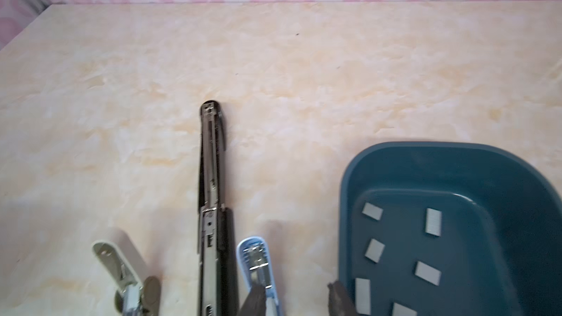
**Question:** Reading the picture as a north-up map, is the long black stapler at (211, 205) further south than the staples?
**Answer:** no

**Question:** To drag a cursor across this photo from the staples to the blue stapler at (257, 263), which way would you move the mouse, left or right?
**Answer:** left

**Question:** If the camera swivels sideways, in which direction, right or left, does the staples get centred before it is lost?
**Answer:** right

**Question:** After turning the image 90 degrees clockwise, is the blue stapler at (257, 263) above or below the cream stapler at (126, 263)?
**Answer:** below

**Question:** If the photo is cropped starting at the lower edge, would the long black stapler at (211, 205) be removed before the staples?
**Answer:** no

